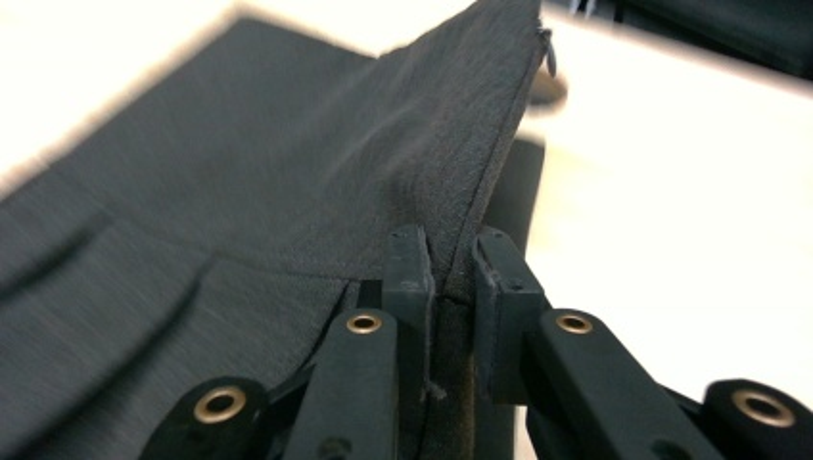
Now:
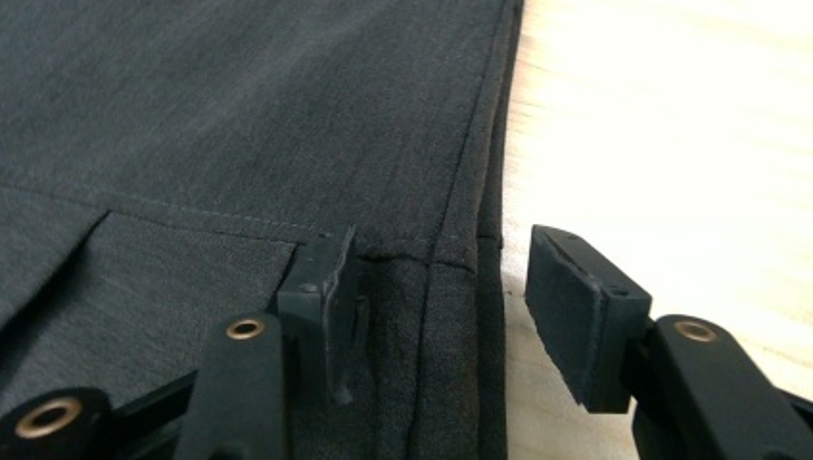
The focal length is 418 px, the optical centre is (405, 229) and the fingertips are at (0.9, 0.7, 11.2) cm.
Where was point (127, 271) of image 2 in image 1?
[223, 303]
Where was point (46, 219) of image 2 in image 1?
[176, 263]
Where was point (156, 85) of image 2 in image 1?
[271, 173]
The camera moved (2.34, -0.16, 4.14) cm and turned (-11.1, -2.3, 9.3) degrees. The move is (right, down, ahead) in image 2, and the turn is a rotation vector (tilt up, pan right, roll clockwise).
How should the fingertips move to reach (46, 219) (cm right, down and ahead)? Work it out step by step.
Same point in image 1: (176, 263)
Lens distortion: small
With the camera's turn undone = (176, 263) rotated by (11.1, 2.3, -9.3) degrees = (200, 217)
Shift in x = 200 - 46 = 154 px
Pixels from centre = 200 - 405 = -205 px
Depth = (focal length * move right - pixels from centre * move ahead) / shift = (418 * 2.34 - (-205) * 4.14) / 154 = (978.12 - (-848.7)) / 154 = 1826.82 / 154 = 11.9 cm
Right of the camera = (x - centre x) * depth / focal length = (46 - 405) * 11.9 / 418 = -10.2 cm
Down from the camera = (y - centre y) * depth / focal length = (219 - 229) * 11.9 / 418 = -0.3 cm
From the fingertips = (right, down, depth) - fingertips = (-10.2, -0.3, 11.9) - (0.9, 0.7, 11.2) = (-11.1, -1.0, 0.7) cm
Would closing now pinch that exact spot? no
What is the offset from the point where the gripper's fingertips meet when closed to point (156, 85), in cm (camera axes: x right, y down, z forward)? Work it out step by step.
Same point in image 1: (271, 173)
Lens distortion: small
With the camera's turn undone = (271, 173) rotated by (11.1, 2.3, -9.3) degrees = (270, 111)
Shift in x = 270 - 156 = 114 px
Pixels from centre = 270 - 405 = -135 px
Depth = (focal length * move right - pixels from centre * move ahead) / shift = (418 * 2.34 - (-135) * 4.14) / 114 = (978.12 - (-558.9)) / 114 = 1537.02 / 114 = 13.5 cm
Right of the camera = (x - centre x) * depth / focal length = (156 - 405) * 13.5 / 418 = -8.0 cm
Down from the camera = (y - centre y) * depth / focal length = (85 - 229) * 13.5 / 418 = -4.7 cm
From the fingertips = (right, down, depth) - fingertips = (-8.0, -4.7, 13.5) - (0.9, 0.7, 11.2) = (-8.9, -5.4, 2.3) cm
Would closing now pinch that exact spot? no
